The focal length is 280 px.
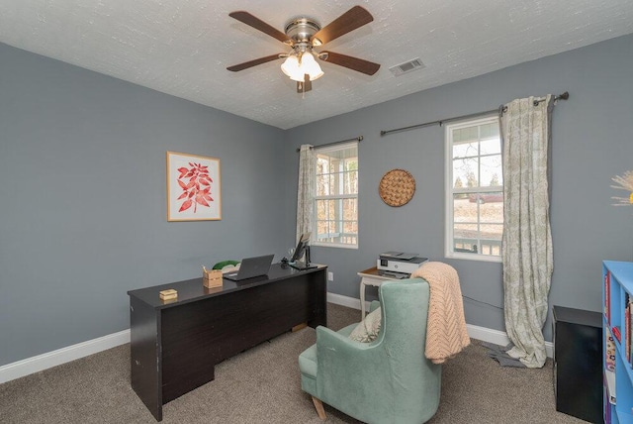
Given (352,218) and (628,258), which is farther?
(352,218)

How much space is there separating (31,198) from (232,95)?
214cm

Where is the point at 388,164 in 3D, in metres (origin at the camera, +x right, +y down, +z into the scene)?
(0.91, -0.59, 3.59)

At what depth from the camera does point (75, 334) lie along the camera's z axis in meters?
2.64

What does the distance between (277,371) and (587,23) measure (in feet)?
11.9

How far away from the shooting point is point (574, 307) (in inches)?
96.9

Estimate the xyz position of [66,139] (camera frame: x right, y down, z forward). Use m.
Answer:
(-2.30, -0.67, 2.61)

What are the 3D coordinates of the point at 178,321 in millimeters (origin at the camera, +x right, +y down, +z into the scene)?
(-992, 786, 2041)

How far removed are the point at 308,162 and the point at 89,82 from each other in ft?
8.67

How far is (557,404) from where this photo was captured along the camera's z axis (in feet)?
6.30

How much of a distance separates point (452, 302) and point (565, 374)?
3.93 ft

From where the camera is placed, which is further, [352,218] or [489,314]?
[352,218]

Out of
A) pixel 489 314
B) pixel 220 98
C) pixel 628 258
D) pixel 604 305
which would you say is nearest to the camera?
pixel 604 305

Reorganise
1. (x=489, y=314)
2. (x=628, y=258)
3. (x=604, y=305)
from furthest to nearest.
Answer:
1. (x=489, y=314)
2. (x=628, y=258)
3. (x=604, y=305)

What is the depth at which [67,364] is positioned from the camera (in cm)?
253

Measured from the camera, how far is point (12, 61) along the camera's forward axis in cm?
235

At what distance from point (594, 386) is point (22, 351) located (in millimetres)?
4291

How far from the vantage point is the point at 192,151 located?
3527 millimetres

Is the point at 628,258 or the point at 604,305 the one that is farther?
the point at 628,258

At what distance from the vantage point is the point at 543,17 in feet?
6.70

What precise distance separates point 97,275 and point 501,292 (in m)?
3.98

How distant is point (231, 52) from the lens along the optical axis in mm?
2449

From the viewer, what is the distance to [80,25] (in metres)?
2.11
